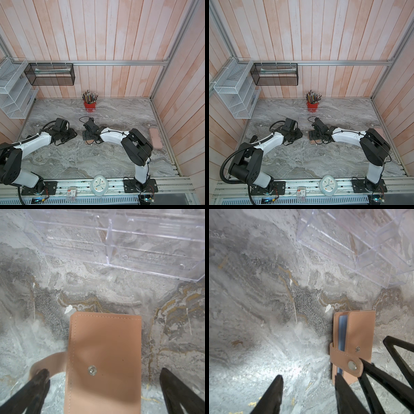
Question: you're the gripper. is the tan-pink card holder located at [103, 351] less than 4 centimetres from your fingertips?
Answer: Yes.

